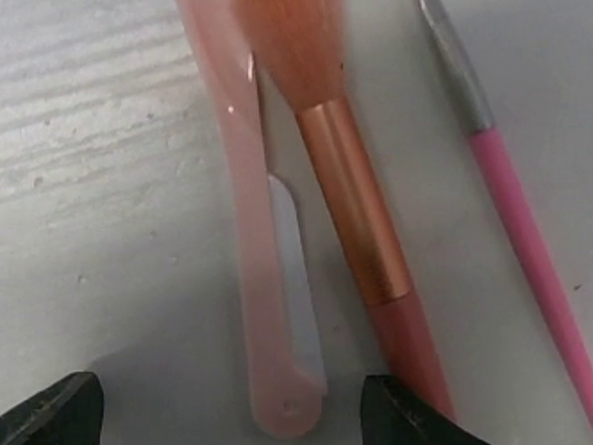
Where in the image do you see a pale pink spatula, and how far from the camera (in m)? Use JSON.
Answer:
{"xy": [261, 209], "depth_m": 0.139}

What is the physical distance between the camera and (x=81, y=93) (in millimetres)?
136

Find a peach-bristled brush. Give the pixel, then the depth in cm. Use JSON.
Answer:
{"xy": [340, 156], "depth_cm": 13.5}

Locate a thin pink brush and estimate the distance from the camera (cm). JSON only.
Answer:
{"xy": [506, 197], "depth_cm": 14.3}

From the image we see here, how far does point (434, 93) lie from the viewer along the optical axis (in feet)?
0.460

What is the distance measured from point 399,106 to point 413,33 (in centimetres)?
1.4

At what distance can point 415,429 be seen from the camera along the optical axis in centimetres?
10.5

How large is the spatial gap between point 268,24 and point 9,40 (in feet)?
0.162

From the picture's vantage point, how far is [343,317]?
145 mm

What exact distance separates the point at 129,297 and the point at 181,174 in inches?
1.08

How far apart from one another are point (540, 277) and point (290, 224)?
53mm

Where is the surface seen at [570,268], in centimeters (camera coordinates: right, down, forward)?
(5.6, 1.0, 14.7)

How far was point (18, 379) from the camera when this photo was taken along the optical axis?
5.60 inches

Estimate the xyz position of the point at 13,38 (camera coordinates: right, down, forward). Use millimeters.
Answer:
(-54, -35, 134)

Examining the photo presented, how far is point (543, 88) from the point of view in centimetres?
14.1

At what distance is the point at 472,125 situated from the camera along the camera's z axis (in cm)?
14.1

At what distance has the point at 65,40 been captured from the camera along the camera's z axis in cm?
13.4
